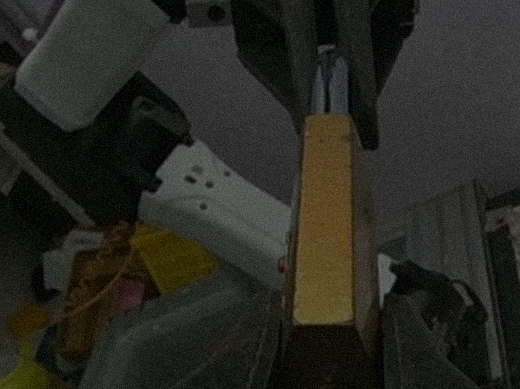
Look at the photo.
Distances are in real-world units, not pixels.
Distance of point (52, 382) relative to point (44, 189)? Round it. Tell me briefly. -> Looks like 7 ft.
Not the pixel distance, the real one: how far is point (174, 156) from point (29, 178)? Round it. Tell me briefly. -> Looks like 8 ft.
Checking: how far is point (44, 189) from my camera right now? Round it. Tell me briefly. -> 9 ft, roughly.
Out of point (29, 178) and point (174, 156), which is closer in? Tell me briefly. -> Closer: point (174, 156)
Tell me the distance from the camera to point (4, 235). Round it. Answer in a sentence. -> I'd say 10 ft.
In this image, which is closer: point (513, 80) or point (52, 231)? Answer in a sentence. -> That's point (513, 80).
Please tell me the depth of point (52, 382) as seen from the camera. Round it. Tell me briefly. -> About 3 ft from the camera.
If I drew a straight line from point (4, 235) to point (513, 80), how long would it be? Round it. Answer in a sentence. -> It comes to 8 ft.
